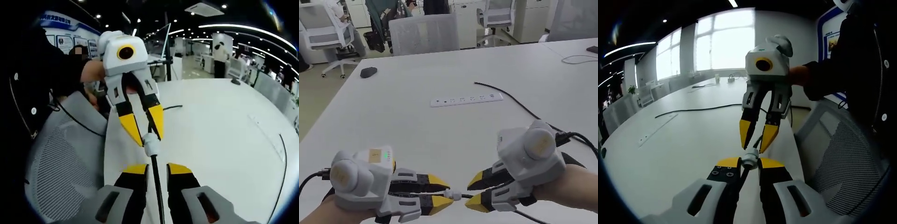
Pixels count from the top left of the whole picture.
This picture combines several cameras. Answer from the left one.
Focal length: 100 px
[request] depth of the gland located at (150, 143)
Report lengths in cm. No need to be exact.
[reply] ~13 centimetres
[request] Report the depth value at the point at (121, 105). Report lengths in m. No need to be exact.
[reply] ~0.14 metres
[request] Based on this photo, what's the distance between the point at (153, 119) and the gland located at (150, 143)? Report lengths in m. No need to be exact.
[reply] ~0.04 metres
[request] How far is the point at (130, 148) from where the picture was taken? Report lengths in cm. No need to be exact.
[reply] ~25 centimetres
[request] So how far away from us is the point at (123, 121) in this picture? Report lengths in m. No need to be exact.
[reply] ~0.14 metres
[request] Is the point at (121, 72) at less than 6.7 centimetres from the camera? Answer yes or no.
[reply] no
